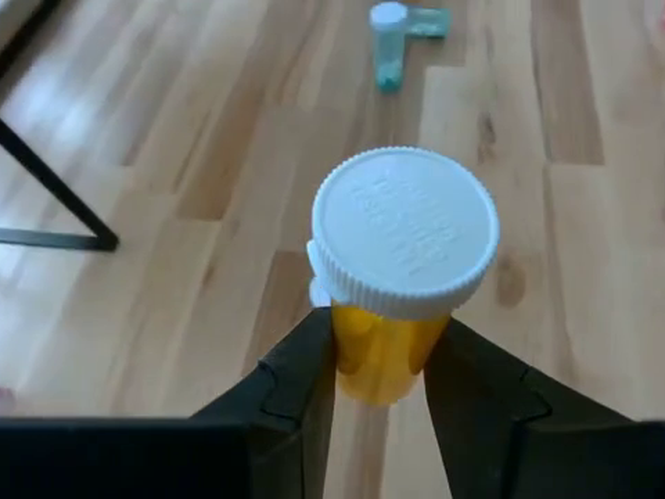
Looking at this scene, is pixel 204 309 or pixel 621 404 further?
pixel 204 309

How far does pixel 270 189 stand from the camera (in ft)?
1.100

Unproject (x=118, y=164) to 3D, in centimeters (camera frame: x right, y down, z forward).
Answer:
(-17.3, -6.9, 36.8)

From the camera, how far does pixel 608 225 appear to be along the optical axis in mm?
285

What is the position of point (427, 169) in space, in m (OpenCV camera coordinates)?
(0.014, -0.012, 0.066)

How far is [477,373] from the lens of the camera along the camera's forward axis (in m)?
0.071

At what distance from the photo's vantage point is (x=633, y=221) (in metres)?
0.285

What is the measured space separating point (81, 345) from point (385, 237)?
0.290m

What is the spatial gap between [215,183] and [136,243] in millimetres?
72

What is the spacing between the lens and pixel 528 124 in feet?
1.106

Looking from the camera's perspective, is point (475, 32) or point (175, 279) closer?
point (175, 279)

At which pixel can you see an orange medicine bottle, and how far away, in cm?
[387,348], 8.0 cm

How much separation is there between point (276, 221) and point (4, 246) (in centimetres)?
20.6

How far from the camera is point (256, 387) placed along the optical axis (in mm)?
67

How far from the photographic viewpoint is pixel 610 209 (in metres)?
0.291

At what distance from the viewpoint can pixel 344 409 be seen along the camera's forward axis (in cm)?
24.9

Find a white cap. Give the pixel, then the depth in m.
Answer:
(405,229), 0.061 m

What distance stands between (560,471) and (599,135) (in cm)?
34.2

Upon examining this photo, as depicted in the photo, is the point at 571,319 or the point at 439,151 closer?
the point at 571,319
